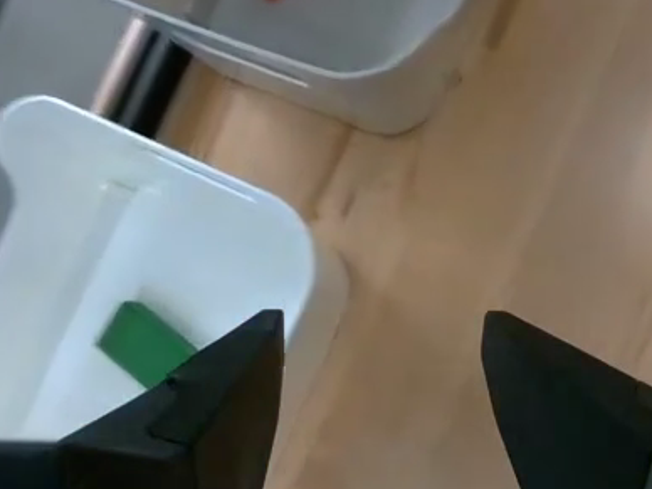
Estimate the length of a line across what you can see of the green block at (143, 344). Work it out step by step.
True size ~ 2.8 cm
Endpoints: (123, 369), (163, 322)
Apparent size = sqrt((163 - 123)**2 + (369 - 322)**2) = 62 px
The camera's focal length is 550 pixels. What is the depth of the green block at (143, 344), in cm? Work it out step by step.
Depth = focal length * true size / apparent size = 550 * 2.8 / 62 = 24.8 cm
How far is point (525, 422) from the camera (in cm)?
8.8
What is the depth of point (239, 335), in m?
0.09
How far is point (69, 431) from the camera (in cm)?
25.9
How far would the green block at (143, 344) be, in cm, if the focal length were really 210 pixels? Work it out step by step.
Depth = focal length * true size / apparent size = 210 * 2.8 / 62 = 9.5 cm
